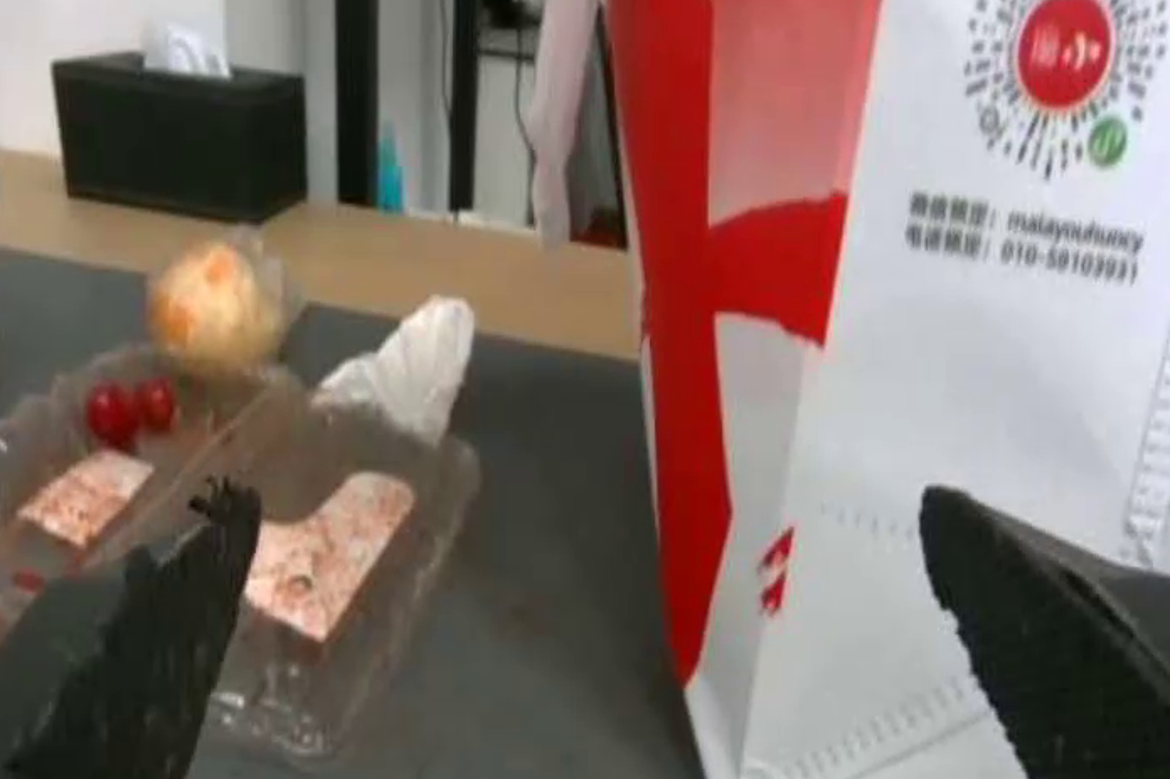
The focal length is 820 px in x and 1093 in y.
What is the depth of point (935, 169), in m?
0.217
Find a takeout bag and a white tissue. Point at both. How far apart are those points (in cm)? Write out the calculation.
Takeout bag: pixel (985, 216), depth ≈ 21.6 cm
White tissue: pixel (172, 47), depth ≈ 79.6 cm
Difference across the image ≈ 54.7 cm
Depth difference = 79.6 − 21.6 = 58.0 cm
Distance = √(difference across the image² + depth difference²) = √(54.7² + 58.0²) = 79.7 cm
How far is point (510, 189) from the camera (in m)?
1.928
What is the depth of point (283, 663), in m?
0.326
